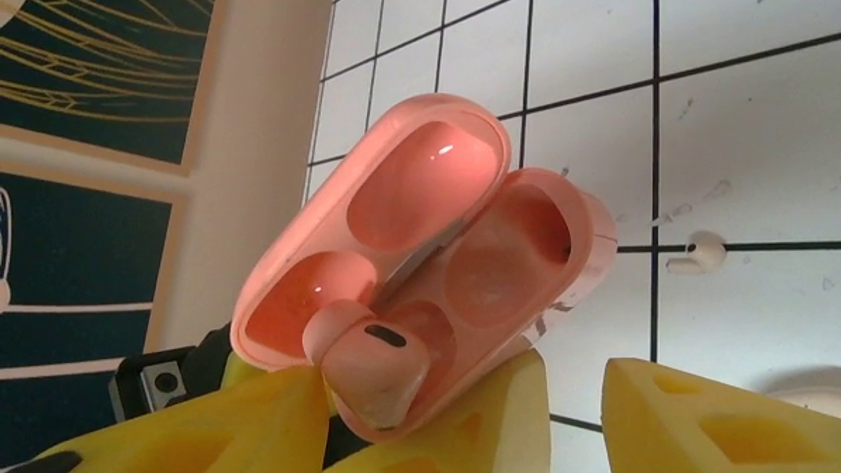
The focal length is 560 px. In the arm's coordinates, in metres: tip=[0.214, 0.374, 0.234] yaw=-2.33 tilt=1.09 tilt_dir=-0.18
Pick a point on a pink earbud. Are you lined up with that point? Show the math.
Pink earbud: pixel (369, 369)
Going straight down, the gripper lands at: (461, 394)
Offset right in the image ≈ -0.003 m
Offset up in the image ≈ 0.004 m
Image right, in the arm's axes = (cos(yaw), sin(yaw)) = (cos(-2.33), sin(-2.33)) = (-0.688, -0.725)
Image up, in the arm's axes = (-sin(yaw), cos(yaw)) = (0.725, -0.688)
Move = offset right * image right + offset up * image up = -0.003 * (-0.688, -0.725) + 0.004 * (0.725, -0.688) = (0.005, -0.001) m
New position = tip + move = (0.214, 0.374) + (0.005, -0.001) = (0.219, 0.373) m
Length of the move = sqrt(0.005^2 + (-0.001)^2) = 0.005 m
Lined up (within 0.02 m)? 0.005 < 0.02, so yes
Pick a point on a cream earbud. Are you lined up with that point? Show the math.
Cream earbud: pixel (698, 254)
Going straight down, the gripper lands at: (461, 394)
Offset right in the image ≈ -0.045 m, ignoring height (the point only appears right of the landing spot because of the viewpoint)
Offset up in the image ≈ 0.069 m
Image right, in the arm's axes = (cos(yaw), sin(yaw)) = (cos(-2.33), sin(-2.33)) = (-0.688, -0.725)
Image up, in the arm's axes = (-sin(yaw), cos(yaw)) = (0.725, -0.688)
Move = offset right * image right + offset up * image up = -0.045 * (-0.688, -0.725) + 0.069 * (0.725, -0.688) = (0.081, -0.015) m
New position = tip + move = (0.214, 0.374) + (0.081, -0.015) = (0.295, 0.359) m
Length of the move = sqrt(0.081^2 + (-0.015)^2) = 0.082 m
Lined up (within 0.02 m)? 0.082 >= 0.02, so no
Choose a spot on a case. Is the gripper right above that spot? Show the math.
Case: pixel (485, 234)
Going straight down, the gripper lands at: (461, 394)
Offset right in the image ≈ 0.003 m
Offset up in the image ≈ 0.029 m
Image right, in the arm's axes = (cos(yaw), sin(yaw)) = (cos(-2.33), sin(-2.33)) = (-0.688, -0.725)
Image up, in the arm's axes = (-sin(yaw), cos(yaw)) = (0.725, -0.688)
Move = offset right * image right + offset up * image up = 0.003 * (-0.688, -0.725) + 0.029 * (0.725, -0.688) = (0.019, -0.022) m
New position = tip + move = (0.214, 0.374) + (0.019, -0.022) = (0.233, 0.352) m
Length of the move = sqrt(0.019^2 + (-0.022)^2) = 0.029 m
Lined up (within 0.02 m)? 0.029 >= 0.02, so no
